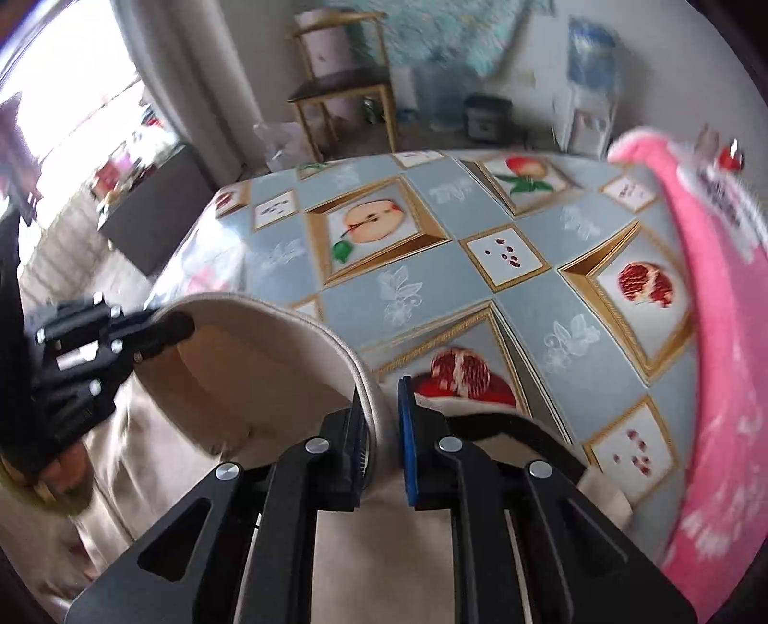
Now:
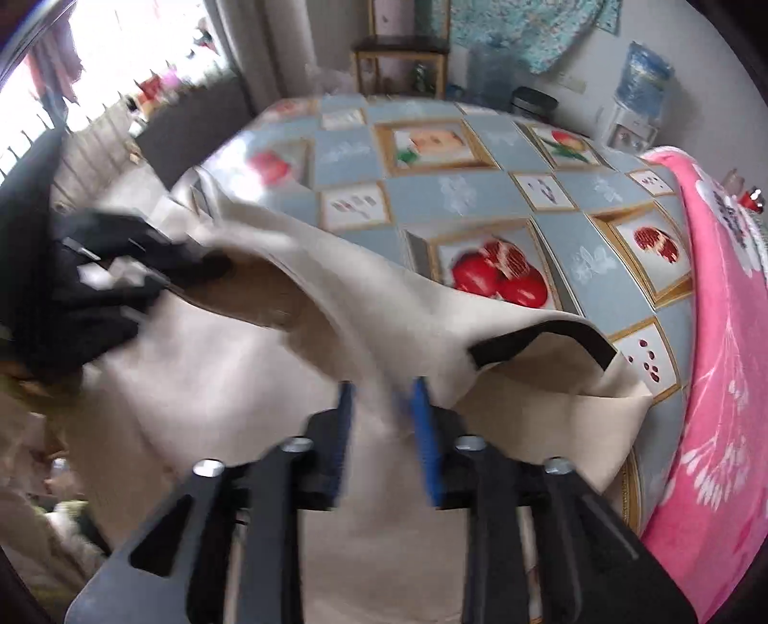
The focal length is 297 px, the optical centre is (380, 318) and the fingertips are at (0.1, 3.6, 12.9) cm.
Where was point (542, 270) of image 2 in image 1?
[508, 377]
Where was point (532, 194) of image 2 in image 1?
[491, 265]
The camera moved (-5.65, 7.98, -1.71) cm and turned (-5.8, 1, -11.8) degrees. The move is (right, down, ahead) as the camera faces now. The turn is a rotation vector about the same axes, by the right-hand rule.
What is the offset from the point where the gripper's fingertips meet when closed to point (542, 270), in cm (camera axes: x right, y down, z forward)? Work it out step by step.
Match in image 1: (508, 377)
Lens distortion: too large to triangulate
Depth by eye ≈ 22.1 cm
Right of the camera ≈ 13.7 cm
Down from the camera ≈ -4.0 cm
Offset = (right, down, depth) − fingertips = (13.7, -4.0, 22.1) − (0.1, 3.6, 12.9) = (13.6, -7.6, 9.2) cm
Between the fingers? no
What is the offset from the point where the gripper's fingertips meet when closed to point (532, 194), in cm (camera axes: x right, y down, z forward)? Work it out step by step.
Match in image 1: (491, 265)
Lens distortion: too large to triangulate
Depth by eye ≈ 26.5 cm
Right of the camera ≈ 16.2 cm
Down from the camera ≈ -13.2 cm
Offset = (right, down, depth) − fingertips = (16.2, -13.2, 26.5) − (0.1, 3.6, 12.9) = (16.1, -16.8, 13.6) cm
Between the fingers? no
